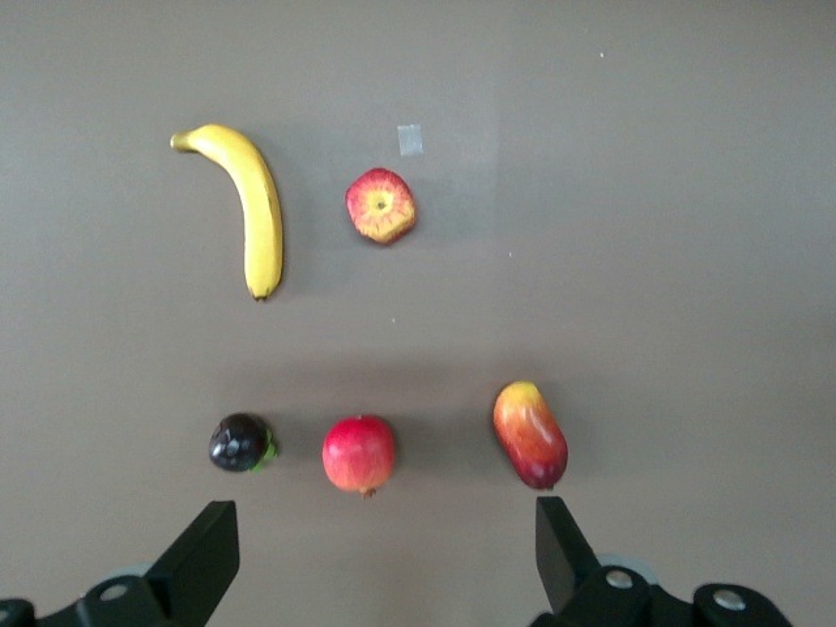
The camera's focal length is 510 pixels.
* **hand lateral shift for the apple seen at (x=379, y=199):** Left: 31 millimeters
* **fingertips to the apple seen at (x=379, y=199) along approach axis:** 338 millimeters
* **the apple seen at (x=379, y=199) above/below tool axis (wrist cam):** Up: 149 millimeters
